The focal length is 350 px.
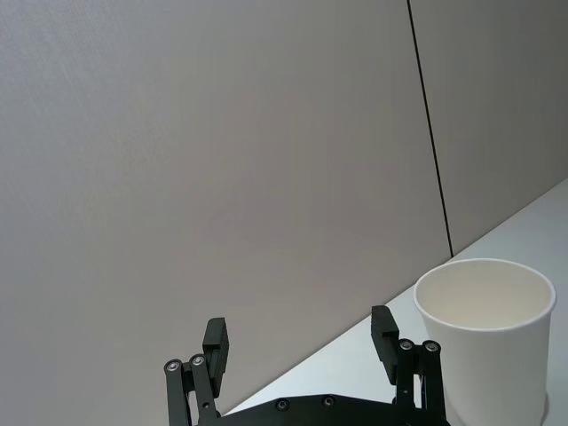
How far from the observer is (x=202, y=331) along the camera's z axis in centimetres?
33.2

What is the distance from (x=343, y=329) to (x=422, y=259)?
5.82 inches

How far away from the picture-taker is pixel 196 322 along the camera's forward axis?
1.079ft

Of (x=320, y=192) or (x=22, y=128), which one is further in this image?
(x=320, y=192)

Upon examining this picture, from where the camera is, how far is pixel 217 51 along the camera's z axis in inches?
11.95

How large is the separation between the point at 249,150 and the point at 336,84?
12.0 centimetres

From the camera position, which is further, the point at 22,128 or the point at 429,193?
the point at 429,193

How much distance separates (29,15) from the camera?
0.787 ft

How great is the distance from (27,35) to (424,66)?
1.298ft

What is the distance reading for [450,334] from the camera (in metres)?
0.217

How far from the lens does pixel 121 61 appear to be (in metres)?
0.270

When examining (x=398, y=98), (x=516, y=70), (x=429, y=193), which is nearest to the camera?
(x=398, y=98)

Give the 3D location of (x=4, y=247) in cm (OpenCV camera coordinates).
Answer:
(-20.3, 2.9, 25.1)

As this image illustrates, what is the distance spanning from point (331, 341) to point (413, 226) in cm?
17.8

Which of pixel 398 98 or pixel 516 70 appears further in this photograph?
pixel 516 70

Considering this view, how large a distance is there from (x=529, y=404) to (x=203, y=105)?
0.333 m

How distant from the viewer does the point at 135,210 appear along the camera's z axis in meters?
0.290

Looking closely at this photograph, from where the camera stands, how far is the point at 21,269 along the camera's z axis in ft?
0.843

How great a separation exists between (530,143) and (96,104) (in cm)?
61.0

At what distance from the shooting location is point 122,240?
28.8 centimetres

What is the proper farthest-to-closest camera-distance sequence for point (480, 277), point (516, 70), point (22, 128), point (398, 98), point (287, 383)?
1. point (516, 70)
2. point (398, 98)
3. point (287, 383)
4. point (480, 277)
5. point (22, 128)

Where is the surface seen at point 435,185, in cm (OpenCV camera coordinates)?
(19.8, -2.9, 46.1)

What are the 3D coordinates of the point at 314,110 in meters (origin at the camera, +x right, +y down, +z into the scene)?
(0.030, -0.100, 0.358)
